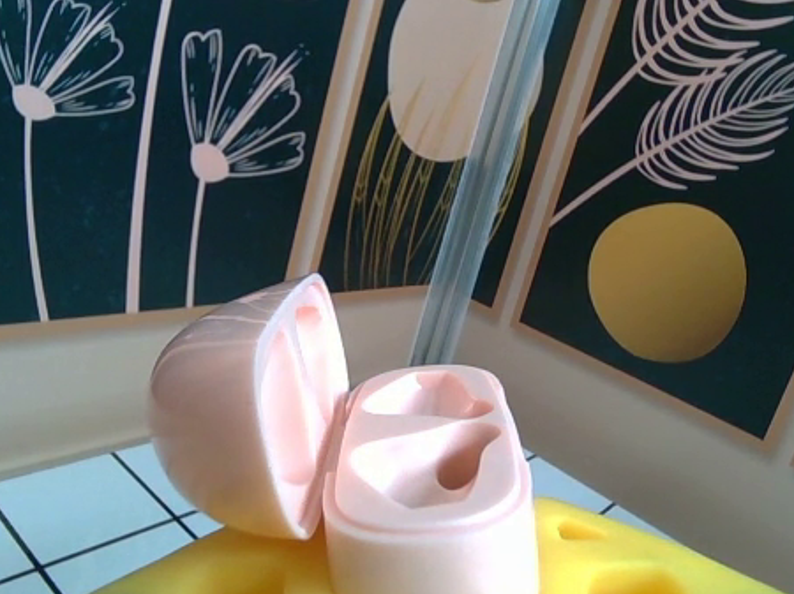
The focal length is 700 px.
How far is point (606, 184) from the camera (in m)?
0.81
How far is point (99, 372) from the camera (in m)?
0.58
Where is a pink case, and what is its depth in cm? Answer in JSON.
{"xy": [410, 466], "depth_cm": 7.7}
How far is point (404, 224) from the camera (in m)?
0.83
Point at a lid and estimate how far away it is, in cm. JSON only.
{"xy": [249, 386], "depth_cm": 6.8}
